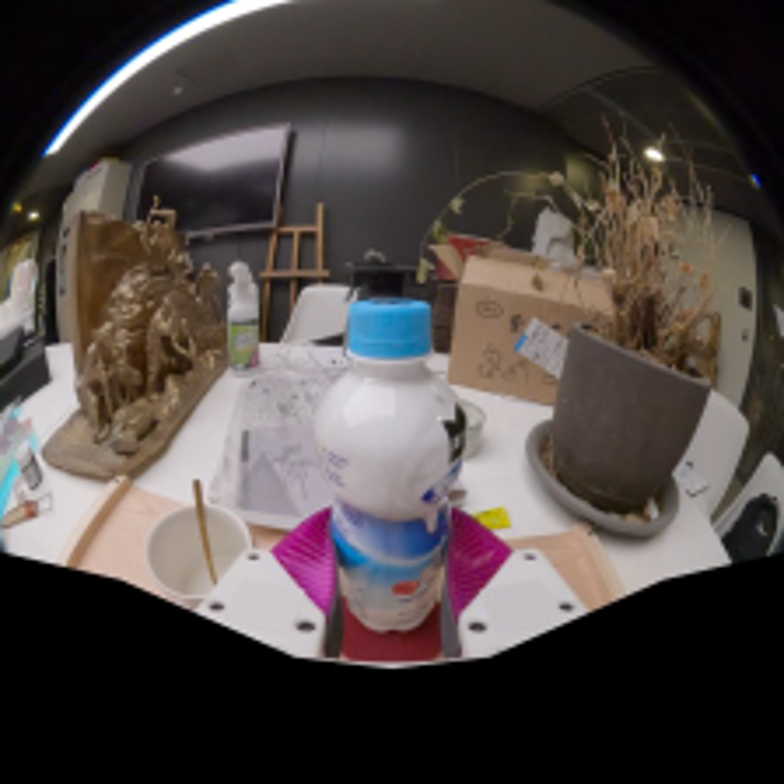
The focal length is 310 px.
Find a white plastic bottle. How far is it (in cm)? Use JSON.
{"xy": [390, 435], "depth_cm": 8.6}
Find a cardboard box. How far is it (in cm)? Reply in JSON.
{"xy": [495, 299], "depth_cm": 54.9}
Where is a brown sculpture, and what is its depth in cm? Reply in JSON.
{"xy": [159, 344], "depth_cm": 38.6}
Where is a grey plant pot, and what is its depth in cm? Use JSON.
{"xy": [621, 421], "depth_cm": 24.6}
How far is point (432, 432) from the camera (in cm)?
8.9
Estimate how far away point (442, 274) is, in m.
1.885
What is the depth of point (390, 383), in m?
0.092
